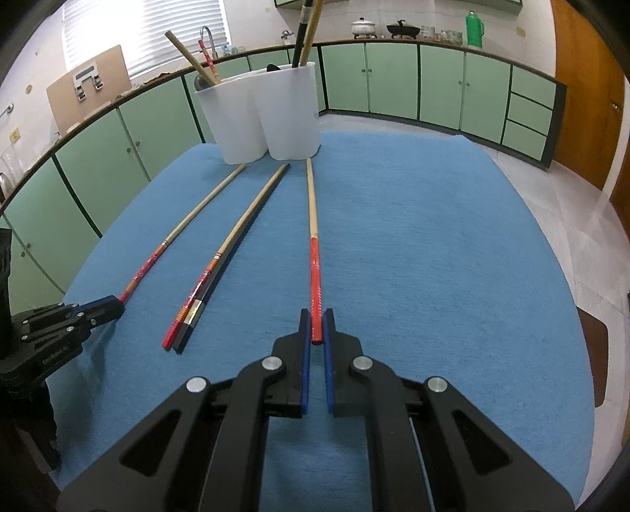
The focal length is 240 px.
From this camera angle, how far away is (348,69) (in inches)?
66.01

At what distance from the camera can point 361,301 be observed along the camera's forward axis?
0.151 meters

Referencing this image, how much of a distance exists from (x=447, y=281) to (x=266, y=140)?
0.269m

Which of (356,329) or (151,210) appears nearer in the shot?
(356,329)

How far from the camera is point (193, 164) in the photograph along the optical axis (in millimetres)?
358

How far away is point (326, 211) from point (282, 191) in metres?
0.063

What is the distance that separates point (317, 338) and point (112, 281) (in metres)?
0.241

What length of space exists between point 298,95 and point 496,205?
0.247 metres

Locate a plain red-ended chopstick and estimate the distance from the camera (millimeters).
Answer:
[314,252], 175 millimeters

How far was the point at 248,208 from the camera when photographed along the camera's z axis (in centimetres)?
23.1

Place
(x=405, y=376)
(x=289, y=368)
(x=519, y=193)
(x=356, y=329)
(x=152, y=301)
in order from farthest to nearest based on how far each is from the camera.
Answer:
(x=519, y=193)
(x=152, y=301)
(x=356, y=329)
(x=405, y=376)
(x=289, y=368)

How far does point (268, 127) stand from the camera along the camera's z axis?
26.4 cm

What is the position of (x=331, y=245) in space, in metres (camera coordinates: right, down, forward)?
(0.012, -0.009, 0.187)

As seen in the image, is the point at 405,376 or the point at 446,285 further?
the point at 446,285

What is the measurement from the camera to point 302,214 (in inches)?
8.57

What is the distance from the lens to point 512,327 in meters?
0.117

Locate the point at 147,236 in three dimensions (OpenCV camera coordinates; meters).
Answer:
(-0.201, -0.026, 0.237)

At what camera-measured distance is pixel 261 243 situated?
199mm
